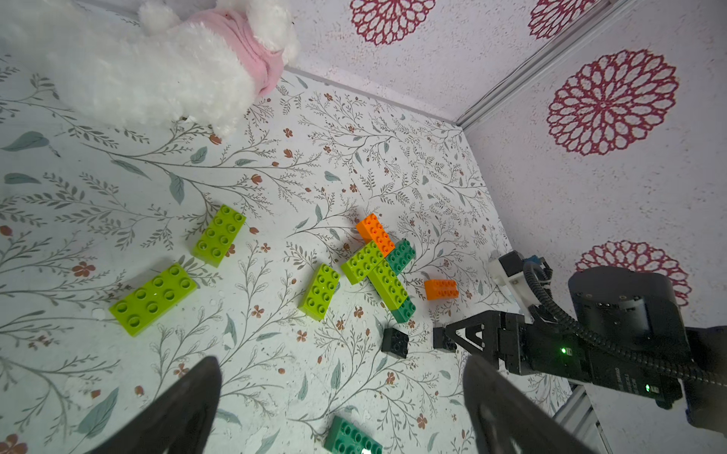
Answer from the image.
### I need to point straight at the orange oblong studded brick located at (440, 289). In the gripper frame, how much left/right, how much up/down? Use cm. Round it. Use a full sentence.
The in-plane displacement from the gripper axis to the orange oblong studded brick located at (440, 289) amounts to 17 cm right and 22 cm down.

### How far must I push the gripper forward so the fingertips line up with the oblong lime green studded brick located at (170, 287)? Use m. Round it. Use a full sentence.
For the fingertips to be even with the oblong lime green studded brick located at (170, 287), the arm must advance 0.14 m.

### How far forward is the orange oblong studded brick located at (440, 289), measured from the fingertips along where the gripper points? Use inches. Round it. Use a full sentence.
To be level with the orange oblong studded brick located at (440, 289), the gripper must still advance 12 in.

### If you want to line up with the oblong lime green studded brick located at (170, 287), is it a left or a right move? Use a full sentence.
To bring the tool in line with the oblong lime green studded brick located at (170, 287), nudge it left.

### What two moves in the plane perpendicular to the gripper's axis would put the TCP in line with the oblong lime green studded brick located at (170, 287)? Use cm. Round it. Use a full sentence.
To center the oblong lime green studded brick located at (170, 287) on the tool axis, the gripper moves 17 cm left and 8 cm down.

